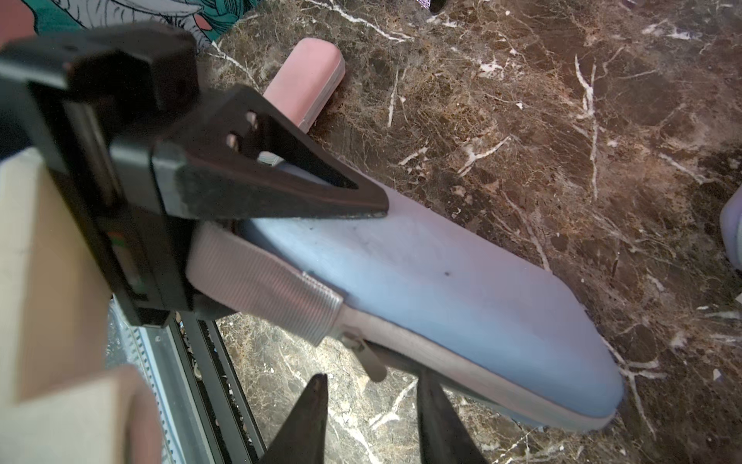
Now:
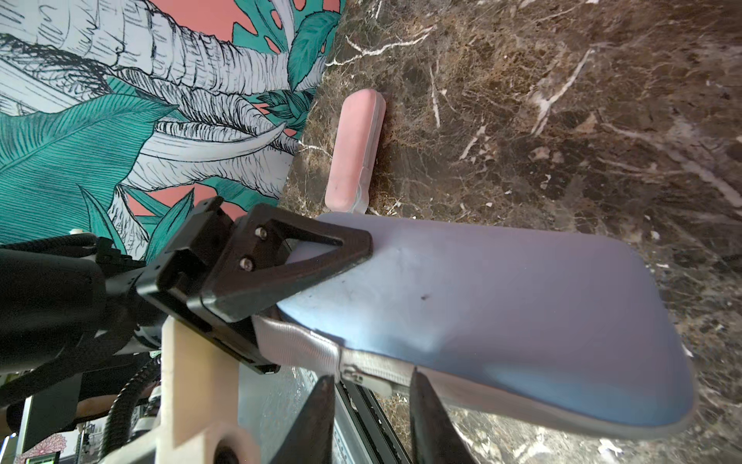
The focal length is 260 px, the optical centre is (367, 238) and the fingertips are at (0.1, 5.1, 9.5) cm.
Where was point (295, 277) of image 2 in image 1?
[305, 195]
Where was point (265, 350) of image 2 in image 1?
[207, 277]
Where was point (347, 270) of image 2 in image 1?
[360, 218]
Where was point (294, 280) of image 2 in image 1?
[303, 198]
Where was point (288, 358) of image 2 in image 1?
[246, 298]
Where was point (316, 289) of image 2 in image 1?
[319, 224]
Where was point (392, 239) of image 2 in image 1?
[402, 209]
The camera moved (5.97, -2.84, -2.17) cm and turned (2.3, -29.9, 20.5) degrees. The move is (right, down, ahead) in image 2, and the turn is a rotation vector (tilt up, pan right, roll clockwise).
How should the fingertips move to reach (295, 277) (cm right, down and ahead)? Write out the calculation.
In image 1: (305, 195)
Lens distortion: small
Without the rotation = (305, 195) rotated by (-2.3, 29.9, -20.5) degrees = (431, 205)
Shift in x = 431 - 295 = 136 px
Pixels from centre = 431 - 367 = 64 px
Depth = (focal length × move right - pixels from centre × move ahead) / shift = (260 × 5.97 - 64 × (-2.17)) / 136 = (1552.2 - (-138.88)) / 136 = 1691.08 / 136 = 12.4 cm
Right of the camera ≈ -3.4 cm
Down from the camera ≈ 1.7 cm
Offset = (right, down, depth) - fingertips = (-3.4, 1.7, 12.4) - (0.1, 5.1, 9.5) = (-3.5, -3.4, 2.9) cm
If I closed now, would that point be between the fingertips? no
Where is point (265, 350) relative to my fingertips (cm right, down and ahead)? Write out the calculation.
In image 1: (207, 277)
Lens distortion: small
Without the rotation = (207, 277) rotated by (-2.3, 29.9, -20.5) degrees = (378, 306)
Shift in x = 378 - 265 = 113 px
Pixels from centre = 378 - 367 = 11 px
Depth = (focal length × move right - pixels from centre × move ahead) / shift = (260 × 5.97 - 11 × (-2.17)) / 113 = (1552.2 - (-23.87)) / 113 = 1576.07 / 113 = 13.9 cm
Right of the camera ≈ -5.4 cm
Down from the camera ≈ 5.6 cm
Offset = (right, down, depth) - fingertips = (-5.4, 5.6, 13.9) - (0.1, 5.1, 9.5) = (-5.5, 0.5, 4.4) cm
If I closed now, would that point be between the fingertips? no
